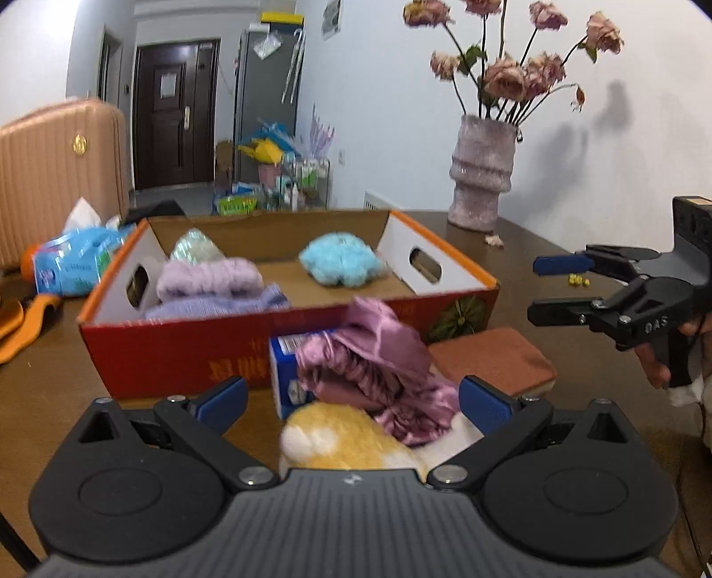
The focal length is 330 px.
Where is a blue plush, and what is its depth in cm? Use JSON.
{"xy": [341, 265], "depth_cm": 37.5}
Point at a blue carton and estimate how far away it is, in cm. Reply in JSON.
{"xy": [285, 369], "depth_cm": 19.1}
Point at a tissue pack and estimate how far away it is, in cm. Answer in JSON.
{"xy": [76, 265], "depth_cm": 28.4}
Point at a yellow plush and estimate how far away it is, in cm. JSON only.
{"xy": [347, 438], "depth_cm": 14.2}
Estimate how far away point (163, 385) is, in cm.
20.6
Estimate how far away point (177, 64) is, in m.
3.129
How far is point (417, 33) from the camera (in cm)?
101.3
